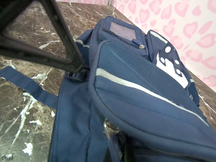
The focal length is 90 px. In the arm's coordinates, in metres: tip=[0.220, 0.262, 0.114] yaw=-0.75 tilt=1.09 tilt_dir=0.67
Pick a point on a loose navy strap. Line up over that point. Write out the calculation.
Loose navy strap: pixel (26, 85)
Spot straight below the gripper: (100, 142)
Offset right in the picture ~ -0.170 m
Offset up in the picture ~ 0.096 m
Picture right, in the arm's axes = (cos(yaw), sin(yaw)) = (cos(-0.75), sin(-0.75)) = (0.732, -0.682)
Picture up, in the arm's axes = (-sin(yaw), cos(yaw)) = (0.682, 0.732)
Move = offset right * picture right + offset up * picture up = -0.170 * (0.732, -0.682) + 0.096 * (0.682, 0.732) = (-0.059, 0.186) m
Target = tip + move = (0.220, 0.262) + (-0.059, 0.186) = (0.161, 0.448) m
Length of the move = sqrt((-0.059)**2 + 0.186**2) = 0.195 m
Lined up to begin with (within 0.02 m)? 0.195 >= 0.02, so no
